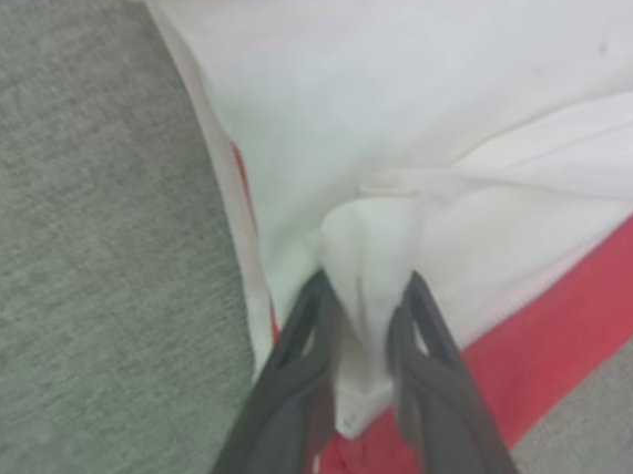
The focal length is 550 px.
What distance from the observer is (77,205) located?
0.357 feet

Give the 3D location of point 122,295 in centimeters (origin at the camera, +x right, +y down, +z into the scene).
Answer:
(-3.7, 1.1, 11.1)

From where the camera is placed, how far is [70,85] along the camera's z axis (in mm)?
107

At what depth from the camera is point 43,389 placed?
0.111m

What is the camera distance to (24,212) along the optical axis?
0.353 ft

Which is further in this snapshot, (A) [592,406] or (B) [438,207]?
(A) [592,406]

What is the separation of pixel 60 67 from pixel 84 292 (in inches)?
1.68

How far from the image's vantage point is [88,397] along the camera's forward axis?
11.2 cm

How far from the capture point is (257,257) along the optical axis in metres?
0.113

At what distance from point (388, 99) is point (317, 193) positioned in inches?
0.94

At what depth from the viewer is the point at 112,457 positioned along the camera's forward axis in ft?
0.374

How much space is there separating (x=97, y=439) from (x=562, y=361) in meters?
0.103

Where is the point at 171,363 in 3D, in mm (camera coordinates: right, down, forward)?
(-29, 26, 114)

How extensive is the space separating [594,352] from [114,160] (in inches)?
4.54

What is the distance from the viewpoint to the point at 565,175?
4.43 inches

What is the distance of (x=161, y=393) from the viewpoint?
4.50 inches

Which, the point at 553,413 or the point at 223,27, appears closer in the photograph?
the point at 223,27

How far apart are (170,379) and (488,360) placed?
6.9cm

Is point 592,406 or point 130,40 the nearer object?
point 130,40

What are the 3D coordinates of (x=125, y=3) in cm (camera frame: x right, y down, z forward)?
(-3.6, -4.4, 10.8)

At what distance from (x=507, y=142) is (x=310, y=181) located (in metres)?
0.043
